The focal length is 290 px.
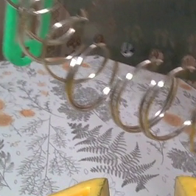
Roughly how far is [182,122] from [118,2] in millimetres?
473

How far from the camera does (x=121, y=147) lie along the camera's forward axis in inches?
17.25

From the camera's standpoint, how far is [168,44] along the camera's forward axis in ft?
0.255

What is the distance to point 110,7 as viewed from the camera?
0.275ft

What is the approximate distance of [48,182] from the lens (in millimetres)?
361

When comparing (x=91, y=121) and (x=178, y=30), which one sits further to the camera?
(x=91, y=121)

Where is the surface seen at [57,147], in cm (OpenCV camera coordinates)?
(-5.5, 6.7, 41.4)

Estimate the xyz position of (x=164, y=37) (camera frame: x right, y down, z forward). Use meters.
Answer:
(0.018, -0.017, 0.077)

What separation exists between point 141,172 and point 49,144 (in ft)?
0.439

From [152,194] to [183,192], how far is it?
31.0cm

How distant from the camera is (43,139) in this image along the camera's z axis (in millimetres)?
423

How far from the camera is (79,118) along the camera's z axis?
18.95 inches

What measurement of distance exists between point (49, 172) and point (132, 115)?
19.7cm

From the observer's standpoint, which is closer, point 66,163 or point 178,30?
point 178,30

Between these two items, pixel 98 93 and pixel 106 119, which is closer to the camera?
pixel 106 119

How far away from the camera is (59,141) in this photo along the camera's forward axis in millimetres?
424

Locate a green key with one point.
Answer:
(15, 15)

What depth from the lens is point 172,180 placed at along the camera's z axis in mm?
394
